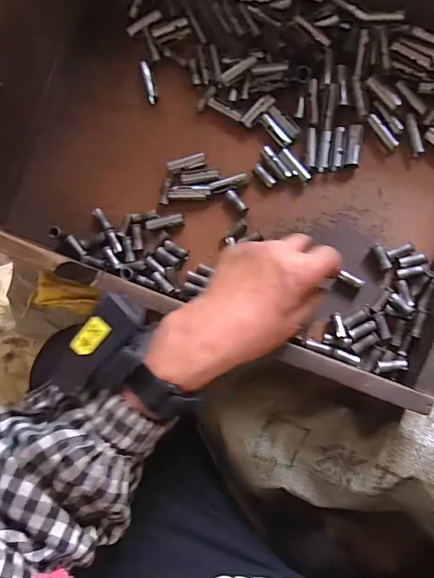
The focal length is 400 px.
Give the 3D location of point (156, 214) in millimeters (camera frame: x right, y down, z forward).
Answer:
(-56, -70, 410)

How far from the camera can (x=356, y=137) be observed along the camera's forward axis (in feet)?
1.225

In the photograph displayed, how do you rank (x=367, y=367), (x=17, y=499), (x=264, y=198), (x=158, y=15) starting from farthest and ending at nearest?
(x=158, y=15) > (x=264, y=198) > (x=367, y=367) > (x=17, y=499)

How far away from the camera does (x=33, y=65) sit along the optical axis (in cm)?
40.6

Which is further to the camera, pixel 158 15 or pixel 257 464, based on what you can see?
pixel 158 15

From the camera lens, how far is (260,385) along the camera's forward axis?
1.259 feet

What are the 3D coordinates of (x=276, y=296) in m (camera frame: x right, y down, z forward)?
(0.042, 0.007, 0.267)

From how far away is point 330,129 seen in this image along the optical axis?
0.380 metres

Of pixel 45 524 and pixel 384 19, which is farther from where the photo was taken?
pixel 384 19

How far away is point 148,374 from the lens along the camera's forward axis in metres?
0.262

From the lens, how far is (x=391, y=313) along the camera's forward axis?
348 mm

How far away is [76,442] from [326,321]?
0.771 ft

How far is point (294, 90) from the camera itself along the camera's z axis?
0.391 meters

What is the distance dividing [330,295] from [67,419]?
24.6cm

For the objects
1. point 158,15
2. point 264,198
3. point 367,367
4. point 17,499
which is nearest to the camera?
point 17,499

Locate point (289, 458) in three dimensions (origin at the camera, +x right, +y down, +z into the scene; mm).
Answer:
(70, 162, 356)

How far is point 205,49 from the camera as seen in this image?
0.416 m

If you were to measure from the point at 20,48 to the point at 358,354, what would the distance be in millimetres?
405

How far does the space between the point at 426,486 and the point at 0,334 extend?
58.9 cm

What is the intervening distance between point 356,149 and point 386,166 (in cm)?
3.2

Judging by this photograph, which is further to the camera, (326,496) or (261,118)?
(261,118)

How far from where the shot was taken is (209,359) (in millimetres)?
263

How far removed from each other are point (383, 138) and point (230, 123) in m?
0.147
